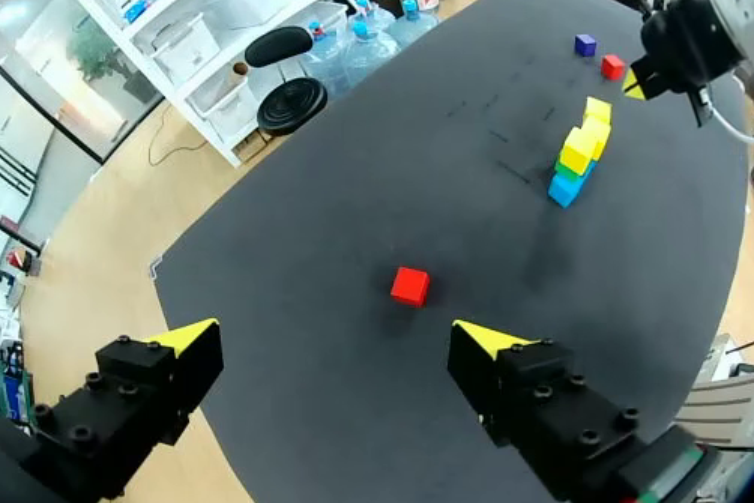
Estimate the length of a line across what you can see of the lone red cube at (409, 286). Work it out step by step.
Real span: about 3.8 cm
Edge pixels: (392, 282), (429, 291)
Span in pixels = sqrt((429 - 392)^2 + (291 - 282)^2) = 38 px
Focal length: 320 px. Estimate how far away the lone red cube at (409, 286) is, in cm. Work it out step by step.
Depth = focal length * real span / span in pixels = 320 * 3.8 / 38 = 32.0 cm
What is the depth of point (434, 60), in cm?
49.1
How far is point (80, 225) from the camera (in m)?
2.302
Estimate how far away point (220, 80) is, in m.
1.610
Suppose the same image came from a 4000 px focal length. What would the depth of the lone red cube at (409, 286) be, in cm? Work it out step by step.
Depth = focal length * real span / span in pixels = 4000 * 3.8 / 38 = 400.0 cm
